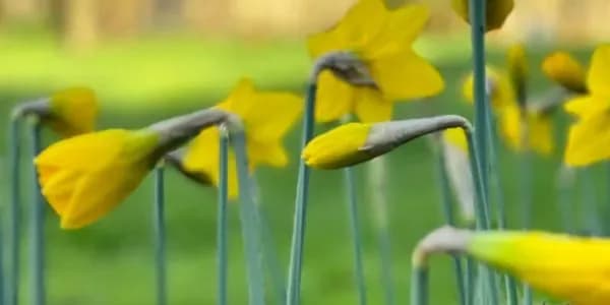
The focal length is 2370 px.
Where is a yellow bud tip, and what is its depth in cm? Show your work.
Location: (338, 147)
Edge pixels: (303, 160), (367, 135)
Size in pixels = √((367 - 303)² + (160 - 135)²) = 69 px
Real size ≈ 2.7 cm
Distance = focal length · real size / size in pixels = 2370 · 2.7 / 69 = 92.7 cm
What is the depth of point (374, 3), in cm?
111.0
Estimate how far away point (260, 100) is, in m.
1.186
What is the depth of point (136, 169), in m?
0.985
